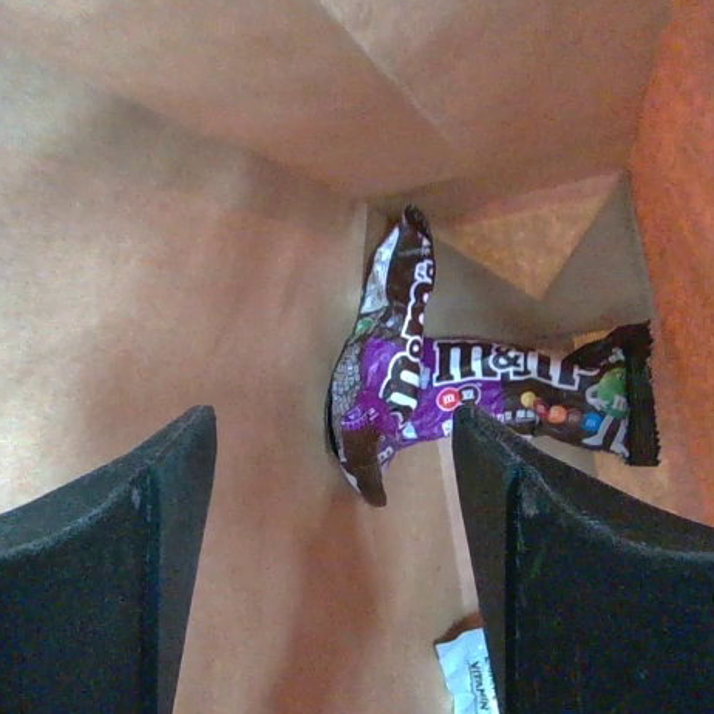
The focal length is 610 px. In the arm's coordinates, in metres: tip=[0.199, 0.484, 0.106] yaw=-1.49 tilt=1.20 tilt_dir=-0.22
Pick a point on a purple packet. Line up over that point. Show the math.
Purple packet: at (401, 382)
Where the gripper would land: (190, 435)
Offset right in the image ≈ 0.076 m
Offset up in the image ≈ 0.022 m
Image right, in the arm's axes = (cos(yaw), sin(yaw)) = (cos(-1.49), sin(-1.49)) = (0.081, -0.997)
Image up, in the arm's axes = (-sin(yaw), cos(yaw)) = (0.997, 0.081)
Move = offset right * image right + offset up * image up = 0.076 * (0.081, -0.997) + 0.022 * (0.997, 0.081) = (0.028, -0.074) m
Goal = tip + move = (0.199, 0.484) + (0.028, -0.074) = (0.227, 0.410) m
Distance to move = sqrt(0.028^2 + (-0.074)^2) = 0.079 m
Lined up before moving (within 0.02 m)? 0.079 >= 0.02, so no
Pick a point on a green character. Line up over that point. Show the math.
Green character: at (608, 396)
Where the gripper would land: (190, 435)
Offset right in the image ≈ 0.152 m
Offset up in the image ≈ 0.017 m
Image right, in the arm's axes = (cos(yaw), sin(yaw)) = (cos(-1.49), sin(-1.49)) = (0.081, -0.997)
Image up, in the arm's axes = (-sin(yaw), cos(yaw)) = (0.997, 0.081)
Move = offset right * image right + offset up * image up = 0.152 * (0.081, -0.997) + 0.017 * (0.997, 0.081) = (0.029, -0.150) m
Goal = tip + move = (0.199, 0.484) + (0.029, -0.150) = (0.228, 0.334) m
Distance to move = sqrt(0.029^2 + (-0.150)^2) = 0.153 m
Lined up before moving (within 0.02 m)? 0.153 >= 0.02, so no
